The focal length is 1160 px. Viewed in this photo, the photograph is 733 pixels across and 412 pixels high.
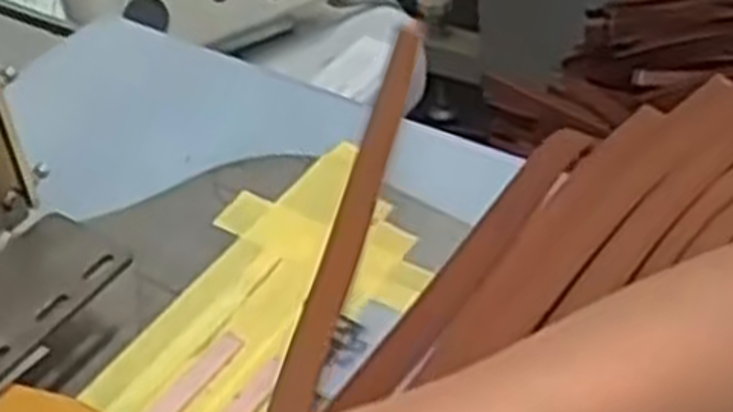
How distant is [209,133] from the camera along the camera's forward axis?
0.598 meters

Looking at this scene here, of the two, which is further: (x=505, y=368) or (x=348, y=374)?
(x=348, y=374)

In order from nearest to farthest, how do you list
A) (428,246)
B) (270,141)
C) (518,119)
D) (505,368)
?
(505,368) → (428,246) → (270,141) → (518,119)

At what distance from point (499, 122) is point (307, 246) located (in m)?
0.596

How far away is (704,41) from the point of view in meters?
1.040

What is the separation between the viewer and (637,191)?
0.508 metres

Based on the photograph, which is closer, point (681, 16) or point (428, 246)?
point (428, 246)

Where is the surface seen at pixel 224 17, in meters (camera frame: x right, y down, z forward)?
(-0.099, -0.131, 0.797)

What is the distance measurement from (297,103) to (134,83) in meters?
0.086

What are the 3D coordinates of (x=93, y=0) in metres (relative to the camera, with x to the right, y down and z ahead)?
(-0.183, -0.137, 0.763)

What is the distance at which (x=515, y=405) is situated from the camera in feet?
1.077

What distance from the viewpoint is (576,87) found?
108.6cm

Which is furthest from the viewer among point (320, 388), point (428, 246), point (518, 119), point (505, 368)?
point (518, 119)

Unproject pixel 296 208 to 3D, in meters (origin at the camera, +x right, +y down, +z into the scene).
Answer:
(-0.032, 0.001, 0.522)

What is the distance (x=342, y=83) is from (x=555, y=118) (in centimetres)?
29.9

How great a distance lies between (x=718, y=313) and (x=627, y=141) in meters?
0.213

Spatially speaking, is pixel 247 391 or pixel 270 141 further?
pixel 270 141

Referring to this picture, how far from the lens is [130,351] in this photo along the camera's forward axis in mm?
464

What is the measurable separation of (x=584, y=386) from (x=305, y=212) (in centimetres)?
21.3

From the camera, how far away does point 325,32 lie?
854mm

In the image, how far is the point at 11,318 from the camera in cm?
44.0

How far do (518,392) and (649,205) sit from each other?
0.191 m

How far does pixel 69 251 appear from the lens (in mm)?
460
